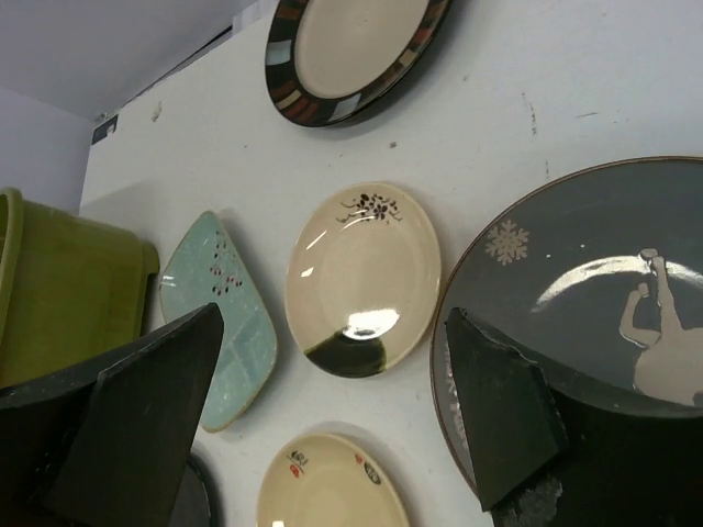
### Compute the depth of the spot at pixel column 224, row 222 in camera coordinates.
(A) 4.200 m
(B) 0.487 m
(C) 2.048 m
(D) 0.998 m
B

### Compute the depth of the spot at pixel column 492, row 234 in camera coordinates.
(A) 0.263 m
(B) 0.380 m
A

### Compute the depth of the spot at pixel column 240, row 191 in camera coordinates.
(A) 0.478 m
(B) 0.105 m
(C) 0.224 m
A

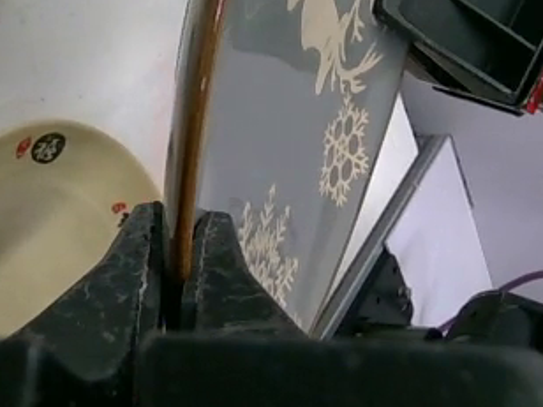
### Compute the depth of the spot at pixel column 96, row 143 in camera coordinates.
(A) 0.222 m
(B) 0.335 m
B

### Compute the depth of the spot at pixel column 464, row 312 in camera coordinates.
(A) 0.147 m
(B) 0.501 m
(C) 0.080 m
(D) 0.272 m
B

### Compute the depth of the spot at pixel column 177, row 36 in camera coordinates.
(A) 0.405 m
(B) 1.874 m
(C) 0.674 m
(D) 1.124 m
A

